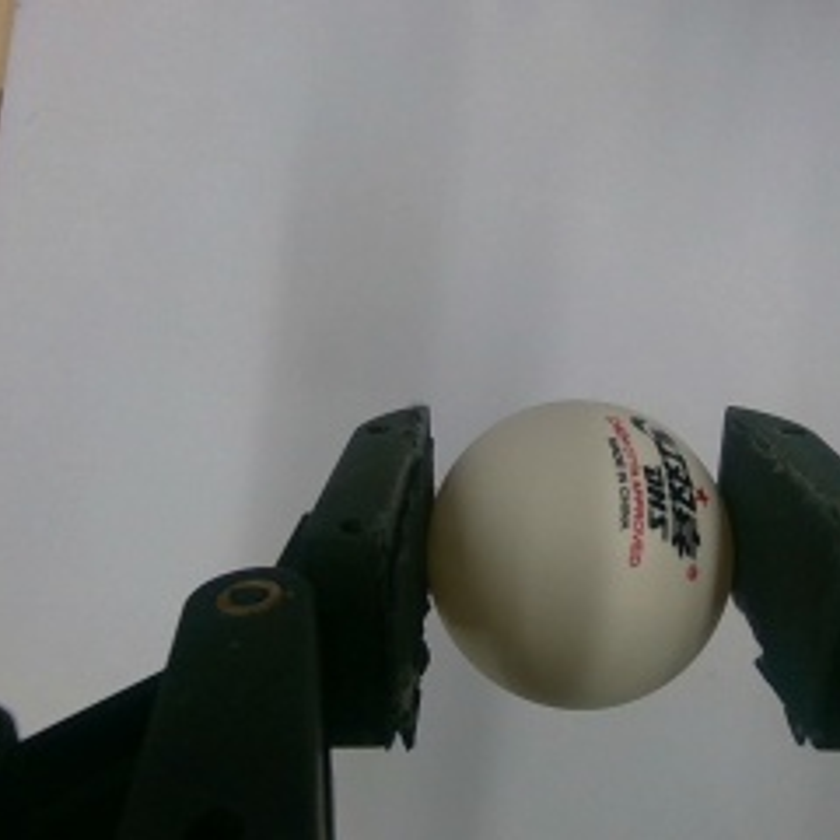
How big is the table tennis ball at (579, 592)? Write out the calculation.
Physical size ≈ 3.3 cm
Edges: (579, 404), (579, 708)
Apparent size = 708 - 404 = 304 px
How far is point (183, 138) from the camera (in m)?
0.33
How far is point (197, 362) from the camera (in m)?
0.32
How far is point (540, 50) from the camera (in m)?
0.30
